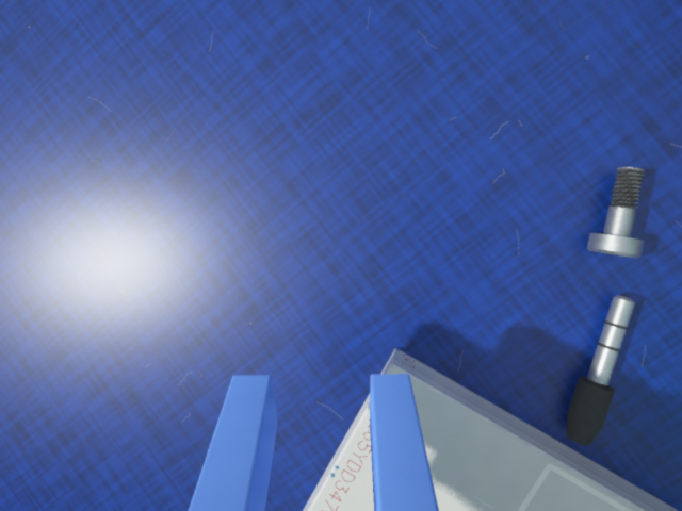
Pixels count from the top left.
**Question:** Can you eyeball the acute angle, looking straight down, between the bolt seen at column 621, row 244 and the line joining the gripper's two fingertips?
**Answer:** 80 deg

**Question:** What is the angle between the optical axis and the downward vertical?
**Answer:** 10 deg

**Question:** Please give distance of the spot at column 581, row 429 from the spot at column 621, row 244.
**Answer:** 6.1 cm

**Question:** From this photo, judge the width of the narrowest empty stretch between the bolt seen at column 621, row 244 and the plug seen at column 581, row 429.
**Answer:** 1.3 cm

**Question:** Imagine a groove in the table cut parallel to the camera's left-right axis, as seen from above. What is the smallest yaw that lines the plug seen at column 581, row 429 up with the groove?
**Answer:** 75 deg

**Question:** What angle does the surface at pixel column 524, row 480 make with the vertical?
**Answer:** 90 deg

